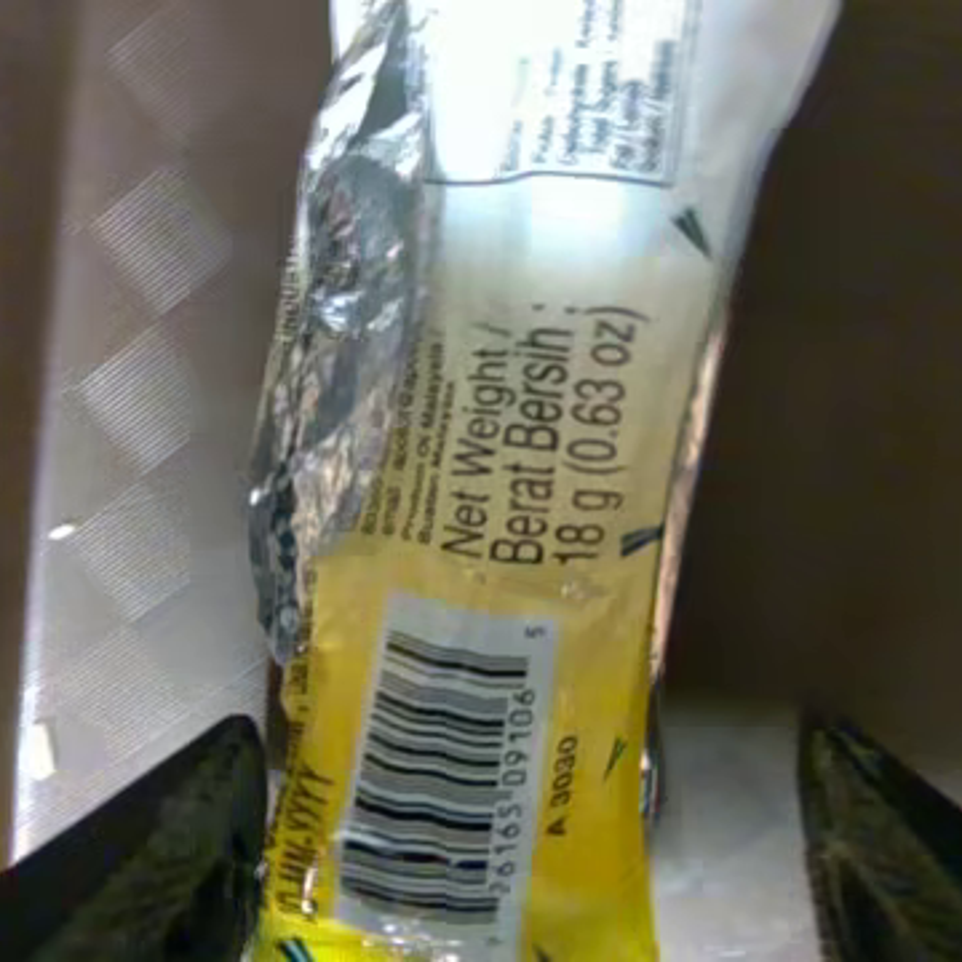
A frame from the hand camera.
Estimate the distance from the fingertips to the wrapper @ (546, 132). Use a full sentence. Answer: Right now, the wrapper @ (546, 132) is 0.068 metres from the gripper tips.
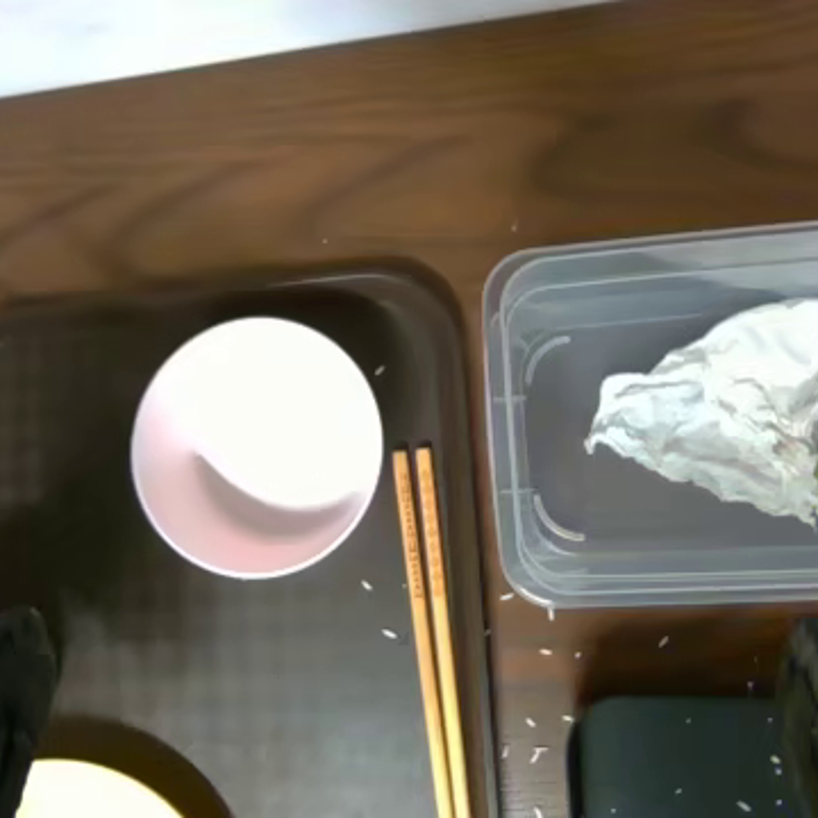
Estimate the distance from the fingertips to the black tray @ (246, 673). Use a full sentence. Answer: Right now, the black tray @ (246, 673) is 0.308 metres from the gripper tips.
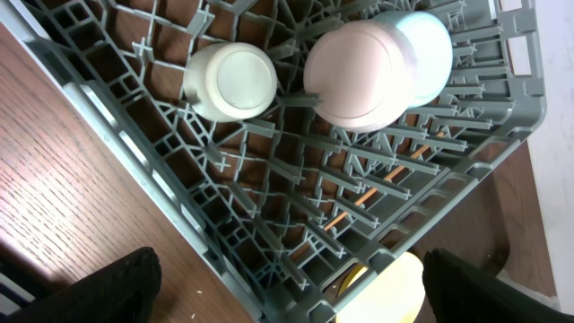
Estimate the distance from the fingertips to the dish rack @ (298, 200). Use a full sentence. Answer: Right now, the dish rack @ (298, 200) is 0.268 metres from the gripper tips.
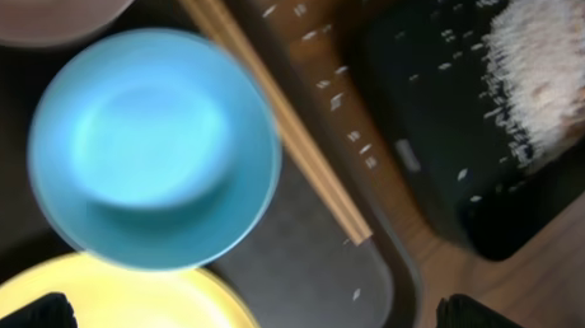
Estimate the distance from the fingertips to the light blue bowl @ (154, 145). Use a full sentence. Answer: Right now, the light blue bowl @ (154, 145) is 0.168 metres from the gripper tips.
